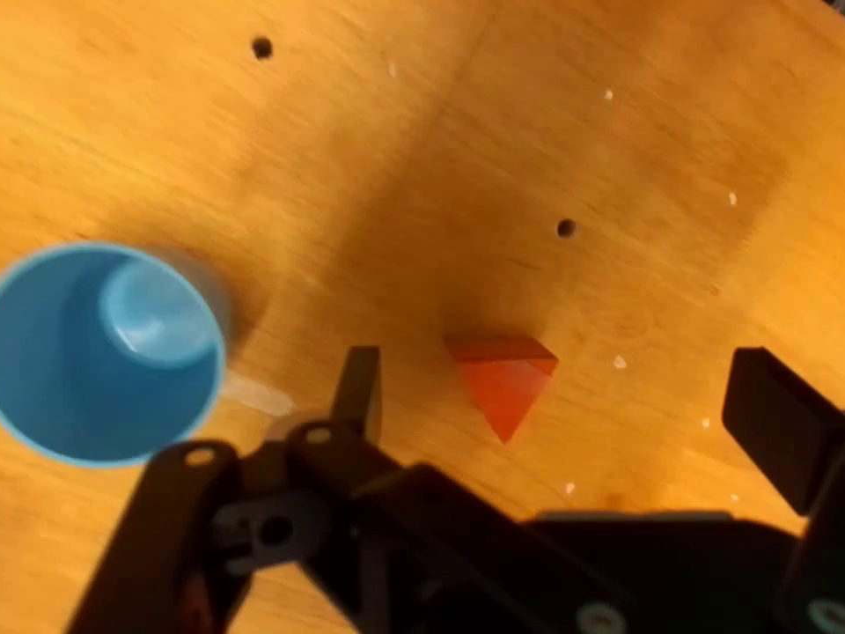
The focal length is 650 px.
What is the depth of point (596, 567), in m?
0.082
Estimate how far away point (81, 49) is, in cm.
26.8
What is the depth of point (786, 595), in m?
0.072
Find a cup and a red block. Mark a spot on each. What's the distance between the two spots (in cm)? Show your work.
Cup: pixel (76, 387), depth ≈ 23.3 cm
Red block: pixel (506, 387), depth ≈ 27.5 cm
Offset in the image plane ≈ 15.9 cm
Depth offset = 27.5 - 23.3 = 4.2 cm
Distance = sqrt(offset in the image plane^2 + depth offset^2) = sqrt(15.9^2 + 4.2^2) = 16.4 cm
